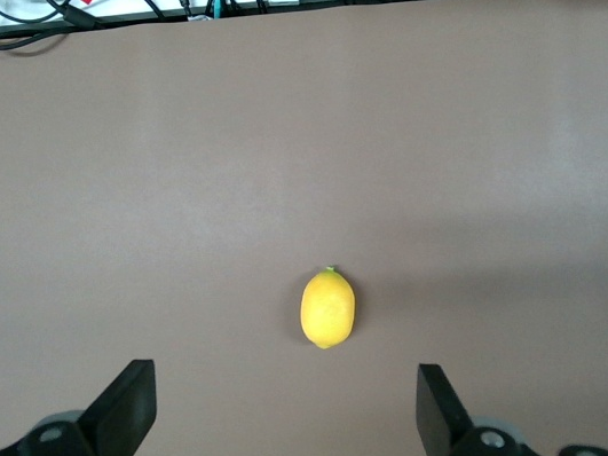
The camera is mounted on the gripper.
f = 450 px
Query: Is the lemon at (328,299) still farther away than 10 centimeters along the line the tool tip is pointing?
Result: Yes.
Query: gripper has to go left to reach the lemon at (328,299)?
Result: No.
